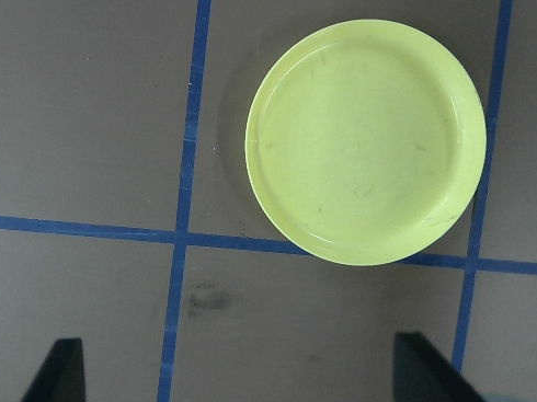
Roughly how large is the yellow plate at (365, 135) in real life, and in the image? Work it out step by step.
Physical size ≈ 18.4 cm
Edge pixels: (365, 20), (365, 264)
Size in the image = 264 - 20 = 244 px
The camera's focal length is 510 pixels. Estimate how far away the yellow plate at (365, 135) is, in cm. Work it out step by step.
Distance from the camera = focal length · physical size / size in the image = 510 · 18.4 / 244 = 38.5 cm
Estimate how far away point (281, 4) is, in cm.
38.3
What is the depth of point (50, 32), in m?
0.376
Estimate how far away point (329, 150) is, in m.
0.391
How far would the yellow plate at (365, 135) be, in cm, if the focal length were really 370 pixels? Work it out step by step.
Distance from the camera = focal length · physical size / size in the image = 370 · 18.4 / 244 = 27.9 cm
